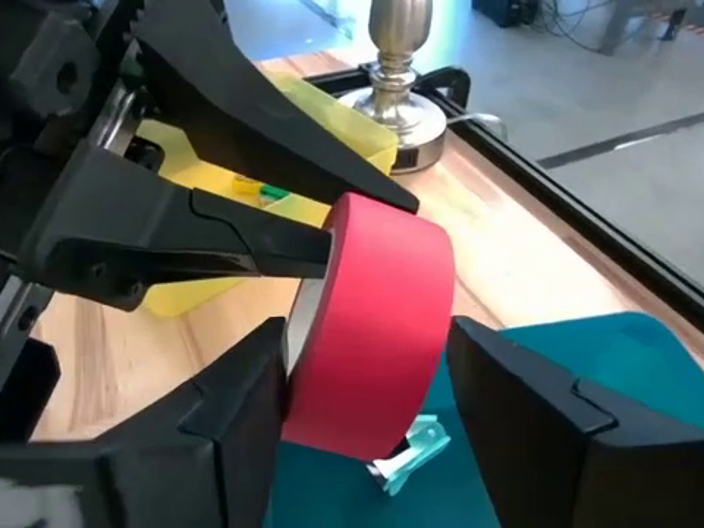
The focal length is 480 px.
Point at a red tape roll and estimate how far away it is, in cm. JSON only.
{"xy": [370, 314], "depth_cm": 9.2}
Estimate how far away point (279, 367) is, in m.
0.089
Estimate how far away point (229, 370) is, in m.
0.077
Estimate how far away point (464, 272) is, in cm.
39.9
